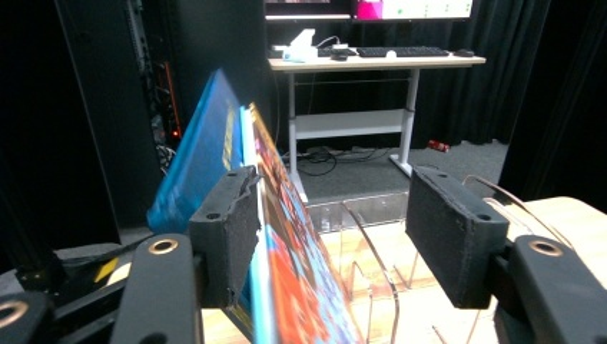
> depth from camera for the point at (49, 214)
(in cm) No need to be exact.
113cm.
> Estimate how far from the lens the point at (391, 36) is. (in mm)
1869mm.
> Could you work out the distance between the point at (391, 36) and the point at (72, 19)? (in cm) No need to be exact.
158cm.
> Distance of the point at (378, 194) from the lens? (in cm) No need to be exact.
178cm.
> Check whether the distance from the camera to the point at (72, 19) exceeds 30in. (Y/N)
Y.
